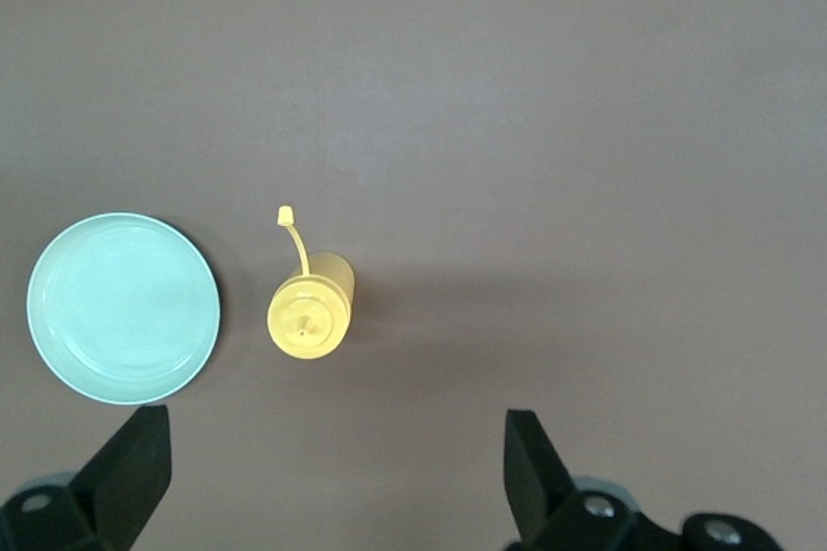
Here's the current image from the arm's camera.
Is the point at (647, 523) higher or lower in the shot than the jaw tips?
Lower.
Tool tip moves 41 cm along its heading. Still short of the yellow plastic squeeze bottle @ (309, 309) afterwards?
Nope.
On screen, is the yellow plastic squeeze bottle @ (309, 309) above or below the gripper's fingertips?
Above.
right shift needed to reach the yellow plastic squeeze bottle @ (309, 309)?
Nope.
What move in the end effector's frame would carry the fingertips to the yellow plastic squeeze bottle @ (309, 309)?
Left 3.9 cm / down 4.0 cm / forward 25.7 cm.
